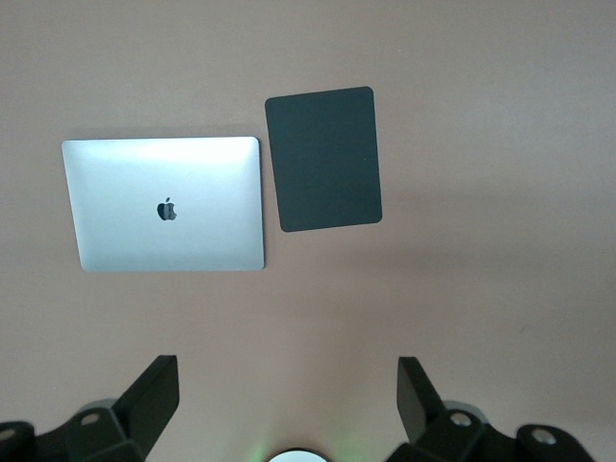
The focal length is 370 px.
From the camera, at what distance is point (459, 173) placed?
1.921ft

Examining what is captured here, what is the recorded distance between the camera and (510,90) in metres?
0.558

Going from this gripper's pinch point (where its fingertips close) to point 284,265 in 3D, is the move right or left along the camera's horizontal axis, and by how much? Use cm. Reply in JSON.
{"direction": "left", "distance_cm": 3.4}

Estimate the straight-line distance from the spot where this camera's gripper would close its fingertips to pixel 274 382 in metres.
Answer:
0.549

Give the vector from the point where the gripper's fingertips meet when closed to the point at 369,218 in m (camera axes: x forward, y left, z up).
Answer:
(0.437, -0.104, 0.090)

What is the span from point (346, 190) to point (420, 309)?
242 mm

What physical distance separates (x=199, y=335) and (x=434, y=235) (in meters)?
0.435

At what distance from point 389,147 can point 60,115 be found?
0.508 m

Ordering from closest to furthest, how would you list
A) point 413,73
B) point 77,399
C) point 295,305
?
point 413,73, point 295,305, point 77,399

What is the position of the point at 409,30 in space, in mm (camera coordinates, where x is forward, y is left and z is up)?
(539, -143, 298)

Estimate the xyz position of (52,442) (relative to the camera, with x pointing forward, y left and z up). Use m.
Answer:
(0.102, 0.071, -0.057)

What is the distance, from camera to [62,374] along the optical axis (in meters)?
0.668

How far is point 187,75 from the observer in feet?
1.816

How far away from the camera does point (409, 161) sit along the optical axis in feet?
1.906

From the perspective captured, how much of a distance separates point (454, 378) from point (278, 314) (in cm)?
33.9

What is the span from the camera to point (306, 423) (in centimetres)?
69.0

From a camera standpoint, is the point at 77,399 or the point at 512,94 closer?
the point at 512,94

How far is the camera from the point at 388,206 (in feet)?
1.960

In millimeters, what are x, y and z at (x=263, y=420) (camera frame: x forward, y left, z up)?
(689, 89, -343)

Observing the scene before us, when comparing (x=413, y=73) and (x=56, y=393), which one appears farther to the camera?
(x=56, y=393)

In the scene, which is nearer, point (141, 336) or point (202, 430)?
point (141, 336)

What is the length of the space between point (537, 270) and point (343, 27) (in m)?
0.500

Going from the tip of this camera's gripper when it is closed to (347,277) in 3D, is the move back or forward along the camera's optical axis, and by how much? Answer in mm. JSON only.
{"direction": "forward", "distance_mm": 461}

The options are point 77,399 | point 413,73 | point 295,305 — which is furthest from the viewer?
point 77,399

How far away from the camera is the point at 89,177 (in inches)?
22.92

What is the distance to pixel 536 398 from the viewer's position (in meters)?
0.677

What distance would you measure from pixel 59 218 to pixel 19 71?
0.732 feet
